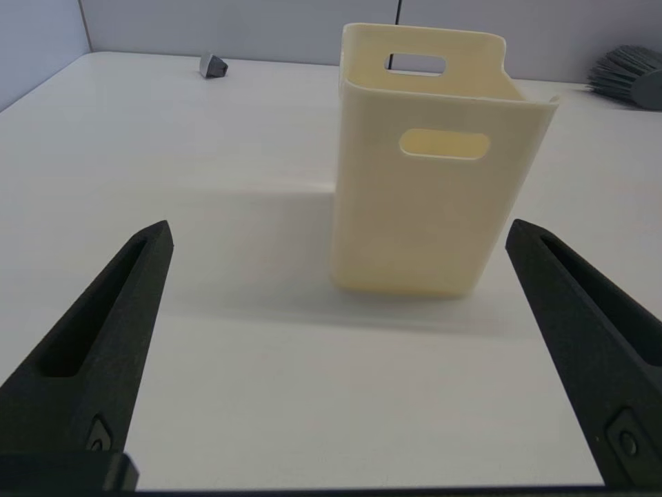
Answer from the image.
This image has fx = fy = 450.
Pixel (220, 228) — depth?
Answer: Around 307 mm.
From the camera's point of view, is pixel (515, 375) or pixel (562, 259) farther away?
Answer: The farther one is pixel (515, 375).
What's the distance from my viewpoint to pixel (180, 49)?
Answer: 588 mm or so.
